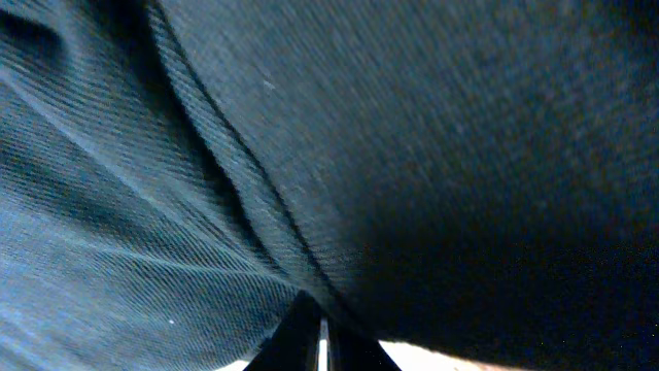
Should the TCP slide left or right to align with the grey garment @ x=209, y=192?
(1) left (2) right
1
